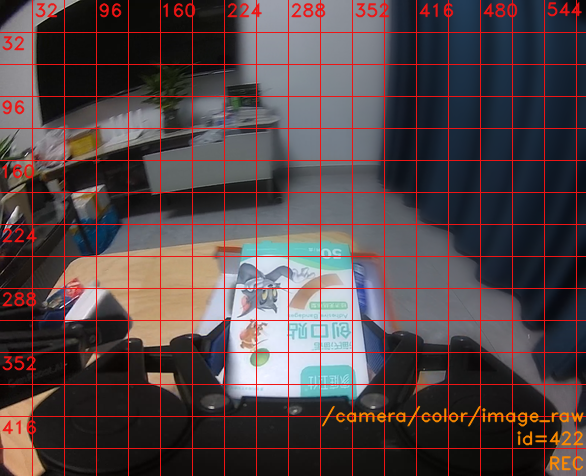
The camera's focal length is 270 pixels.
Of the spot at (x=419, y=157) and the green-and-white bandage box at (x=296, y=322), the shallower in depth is the green-and-white bandage box at (x=296, y=322).
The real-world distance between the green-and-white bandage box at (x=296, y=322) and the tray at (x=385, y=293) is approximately 0.22 metres.
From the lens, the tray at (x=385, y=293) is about 0.31 metres away.
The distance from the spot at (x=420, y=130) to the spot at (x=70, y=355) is 1.53 metres.
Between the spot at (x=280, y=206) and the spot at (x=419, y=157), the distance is 0.81 metres.
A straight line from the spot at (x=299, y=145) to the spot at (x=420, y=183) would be 0.80 metres long.
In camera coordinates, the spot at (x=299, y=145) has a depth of 1.66 metres.
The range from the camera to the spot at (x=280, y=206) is 1.45 metres.
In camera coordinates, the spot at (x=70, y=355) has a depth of 0.09 metres.
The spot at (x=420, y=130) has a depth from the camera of 1.21 metres.
